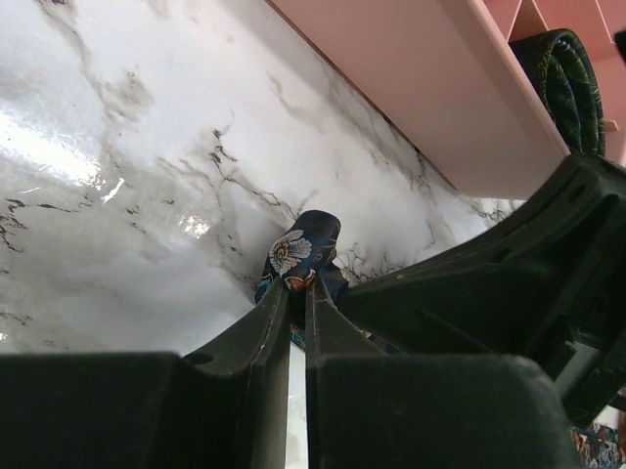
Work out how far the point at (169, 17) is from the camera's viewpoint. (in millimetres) 146
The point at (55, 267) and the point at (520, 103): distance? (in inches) 7.3
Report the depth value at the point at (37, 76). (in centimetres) 12.3
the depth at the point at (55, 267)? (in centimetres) 12.9
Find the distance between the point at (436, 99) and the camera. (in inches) 7.0
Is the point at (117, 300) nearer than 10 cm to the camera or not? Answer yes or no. no
